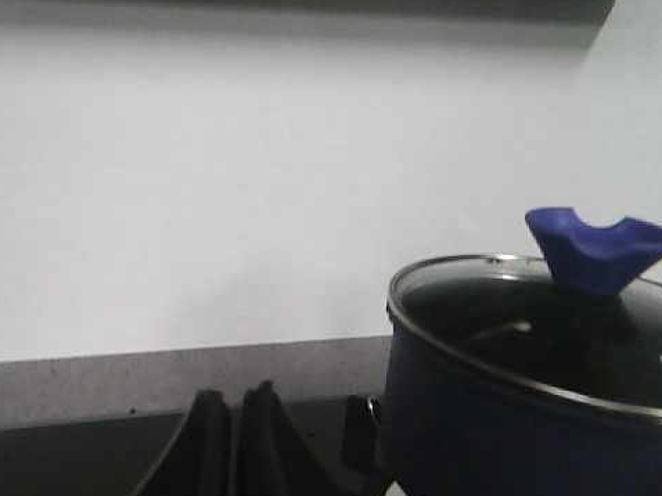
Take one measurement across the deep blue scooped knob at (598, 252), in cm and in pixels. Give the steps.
Actual size ≈ 3.2 cm
Edges: (592, 294), (603, 227)
Size in the image = √((603 - 592)² + (294 - 227)²) = 68 px
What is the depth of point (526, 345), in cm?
28.4
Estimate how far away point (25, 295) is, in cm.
52.6
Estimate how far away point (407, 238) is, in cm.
59.4
